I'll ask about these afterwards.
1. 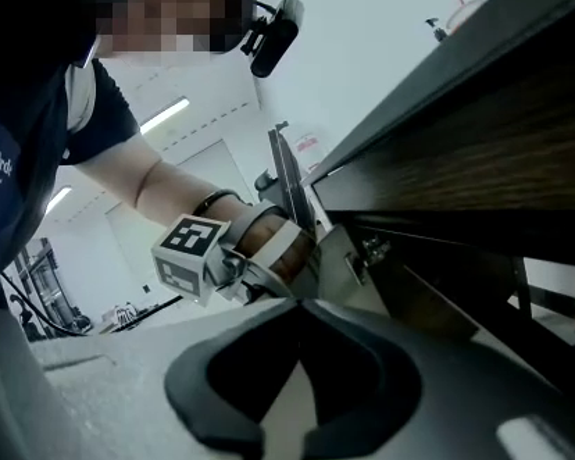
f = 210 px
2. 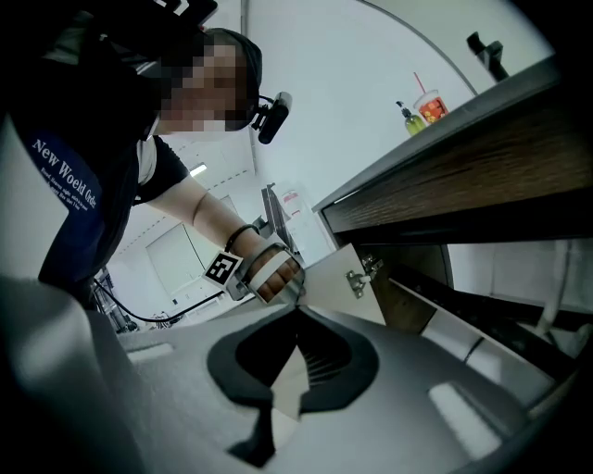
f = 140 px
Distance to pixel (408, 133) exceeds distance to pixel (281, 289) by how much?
0.6 feet
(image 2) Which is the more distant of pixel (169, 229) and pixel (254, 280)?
pixel (169, 229)
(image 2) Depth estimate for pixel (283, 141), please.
4.6 feet
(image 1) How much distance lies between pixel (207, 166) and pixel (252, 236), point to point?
14.0 feet
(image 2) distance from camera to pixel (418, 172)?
0.3 feet
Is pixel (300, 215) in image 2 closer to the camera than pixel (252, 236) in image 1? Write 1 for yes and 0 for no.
0
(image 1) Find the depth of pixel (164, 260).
0.7 feet
